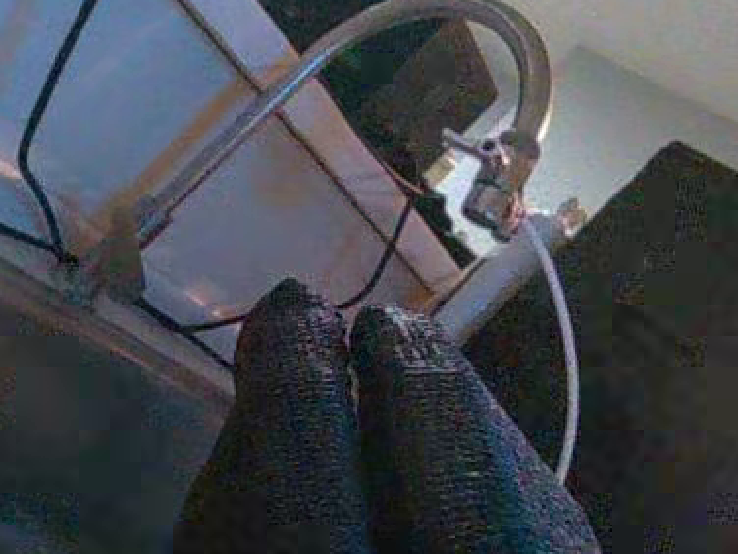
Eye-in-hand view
Prompt: What is the distance between the camera and point (256,387)?
Response: 0.072 m

Prompt: Check whether the distance from the camera to the curved chrome tap at pixel (419,4) exceeds 0.3 m. Reply YES or NO.
Response: YES

Prompt: How distant is point (114,197) from the curved chrome tap at pixel (419,4)?
Response: 0.261 m

Prompt: Order point (670,393) and point (519,458) by distance to the camera: which is closest?
Response: Point (519,458)

Prompt: Need the farther of point (226,14) and point (307,342) from the camera.
Response: Point (226,14)

